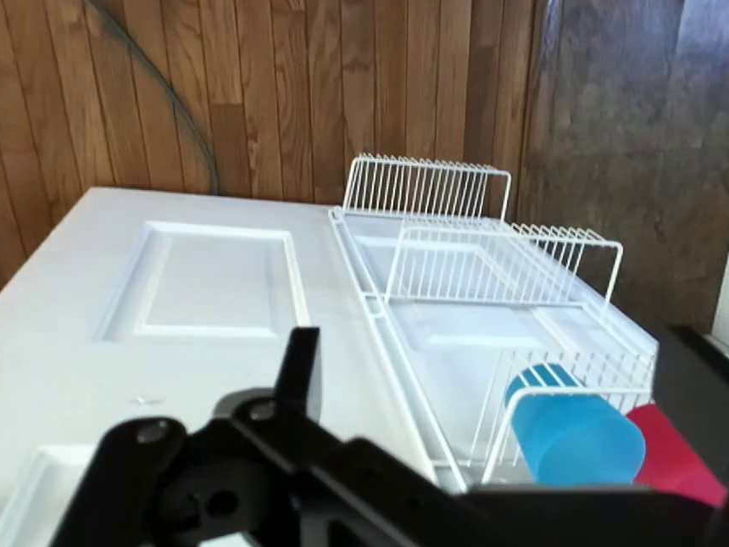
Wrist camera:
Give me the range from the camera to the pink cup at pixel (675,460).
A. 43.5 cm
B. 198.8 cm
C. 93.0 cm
A. 43.5 cm
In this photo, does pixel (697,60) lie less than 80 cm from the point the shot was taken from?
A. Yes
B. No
B. No
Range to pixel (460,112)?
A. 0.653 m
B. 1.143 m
B. 1.143 m
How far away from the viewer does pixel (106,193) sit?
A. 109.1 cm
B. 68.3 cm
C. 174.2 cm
A. 109.1 cm
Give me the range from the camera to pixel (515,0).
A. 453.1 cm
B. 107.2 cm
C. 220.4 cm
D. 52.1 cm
B. 107.2 cm
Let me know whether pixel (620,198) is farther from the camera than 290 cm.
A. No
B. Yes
A. No
